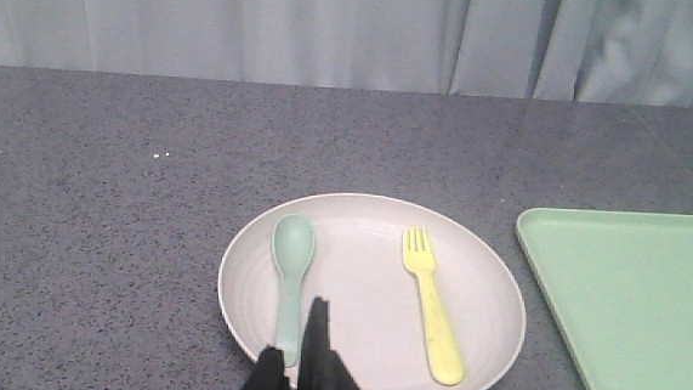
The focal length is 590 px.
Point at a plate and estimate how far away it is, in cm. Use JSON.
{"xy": [357, 271], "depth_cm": 48.7}
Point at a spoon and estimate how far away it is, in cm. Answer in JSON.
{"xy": [293, 235], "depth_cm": 49.0}
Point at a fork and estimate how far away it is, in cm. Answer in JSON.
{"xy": [446, 367], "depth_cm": 40.9}
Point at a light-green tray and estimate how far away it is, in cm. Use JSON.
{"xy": [613, 271], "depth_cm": 50.9}
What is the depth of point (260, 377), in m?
0.11
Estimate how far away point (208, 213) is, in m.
0.54
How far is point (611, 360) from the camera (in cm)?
43.6
